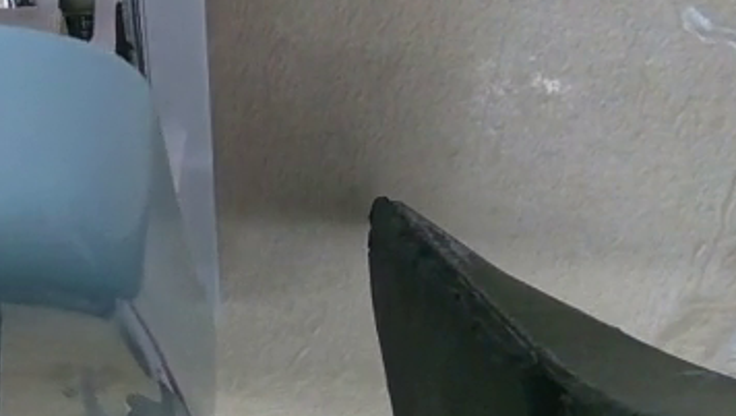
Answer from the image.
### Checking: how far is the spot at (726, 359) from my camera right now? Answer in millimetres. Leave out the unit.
181

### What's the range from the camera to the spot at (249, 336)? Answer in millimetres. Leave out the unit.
171

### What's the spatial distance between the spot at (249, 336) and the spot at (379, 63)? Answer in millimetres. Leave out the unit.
60

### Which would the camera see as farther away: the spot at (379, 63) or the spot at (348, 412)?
spot at (348, 412)

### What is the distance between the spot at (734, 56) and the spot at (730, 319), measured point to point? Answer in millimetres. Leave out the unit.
52

